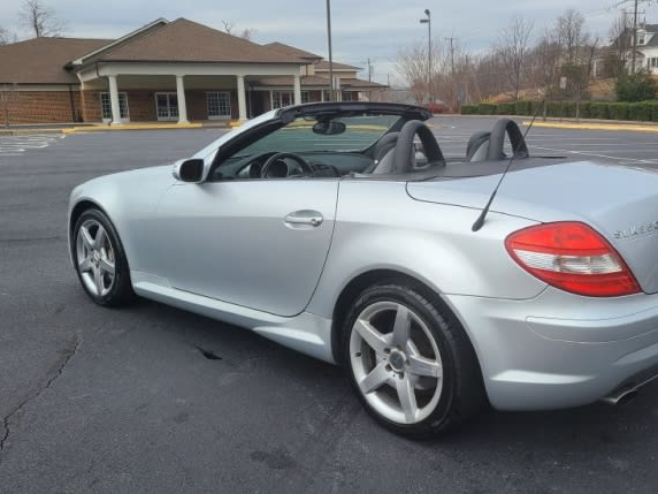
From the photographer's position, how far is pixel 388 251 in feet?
8.98

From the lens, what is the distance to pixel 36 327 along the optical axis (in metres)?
4.47

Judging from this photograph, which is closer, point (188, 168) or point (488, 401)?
point (488, 401)

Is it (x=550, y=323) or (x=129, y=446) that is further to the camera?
(x=129, y=446)

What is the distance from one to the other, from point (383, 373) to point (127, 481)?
111 cm

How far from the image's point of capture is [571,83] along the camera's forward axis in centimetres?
4846

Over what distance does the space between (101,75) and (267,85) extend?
1243cm

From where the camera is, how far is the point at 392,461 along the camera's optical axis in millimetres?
2711

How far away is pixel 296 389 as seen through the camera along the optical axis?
342 centimetres

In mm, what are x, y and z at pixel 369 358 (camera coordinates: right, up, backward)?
(189, -511, -3014)

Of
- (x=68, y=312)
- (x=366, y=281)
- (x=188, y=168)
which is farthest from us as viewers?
(x=68, y=312)

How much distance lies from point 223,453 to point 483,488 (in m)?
1.09

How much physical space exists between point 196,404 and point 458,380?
54.8 inches

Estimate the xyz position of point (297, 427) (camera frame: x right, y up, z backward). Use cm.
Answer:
(-14, -82, -303)

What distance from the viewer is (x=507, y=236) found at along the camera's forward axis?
2.44 m

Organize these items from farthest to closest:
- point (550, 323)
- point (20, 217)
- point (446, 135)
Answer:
point (446, 135) > point (20, 217) > point (550, 323)

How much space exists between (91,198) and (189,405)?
6.58ft

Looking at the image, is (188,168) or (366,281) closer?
(366,281)

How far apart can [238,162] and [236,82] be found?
4072 centimetres

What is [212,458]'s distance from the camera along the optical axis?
9.20 ft

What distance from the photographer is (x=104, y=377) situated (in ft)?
12.0

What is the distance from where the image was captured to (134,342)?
13.5 ft

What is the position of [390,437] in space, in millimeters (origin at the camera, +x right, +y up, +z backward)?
(273, -835, -2894)
